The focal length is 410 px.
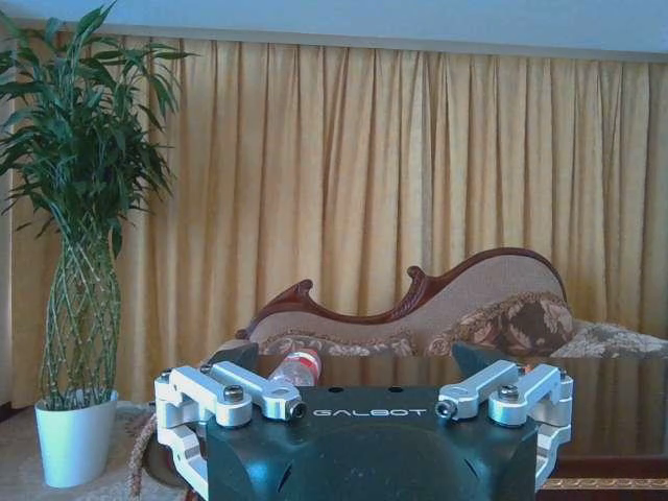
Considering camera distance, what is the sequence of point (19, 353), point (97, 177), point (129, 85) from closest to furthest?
point (97, 177) → point (129, 85) → point (19, 353)

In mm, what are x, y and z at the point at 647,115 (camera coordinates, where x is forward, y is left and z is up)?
(2769, -2116, 955)

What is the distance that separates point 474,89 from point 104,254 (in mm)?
2415

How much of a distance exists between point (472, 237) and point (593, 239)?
0.813 metres

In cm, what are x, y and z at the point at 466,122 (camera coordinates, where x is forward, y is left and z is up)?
(268.2, -85.2, 87.3)

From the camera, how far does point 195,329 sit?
101.60 inches

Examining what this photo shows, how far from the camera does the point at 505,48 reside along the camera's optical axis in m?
2.592

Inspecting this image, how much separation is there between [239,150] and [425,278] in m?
1.398

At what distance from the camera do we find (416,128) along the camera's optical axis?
2629 mm

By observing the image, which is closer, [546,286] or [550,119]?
[546,286]

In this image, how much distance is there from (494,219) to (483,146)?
490 mm

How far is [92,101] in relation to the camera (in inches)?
68.56

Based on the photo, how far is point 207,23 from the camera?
2.299 metres

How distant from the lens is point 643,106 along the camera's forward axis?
109.19 inches

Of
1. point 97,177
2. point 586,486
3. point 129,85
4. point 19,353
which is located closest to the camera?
point 586,486

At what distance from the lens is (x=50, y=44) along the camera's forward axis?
1729 mm

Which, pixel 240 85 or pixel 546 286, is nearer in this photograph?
pixel 546 286

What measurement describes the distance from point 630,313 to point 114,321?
10.389 ft

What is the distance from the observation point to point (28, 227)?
8.144 ft

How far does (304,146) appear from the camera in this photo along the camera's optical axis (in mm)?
2612

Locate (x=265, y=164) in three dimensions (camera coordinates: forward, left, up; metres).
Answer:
(2.609, 0.445, 0.581)

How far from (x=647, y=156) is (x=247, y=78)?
8.885 ft
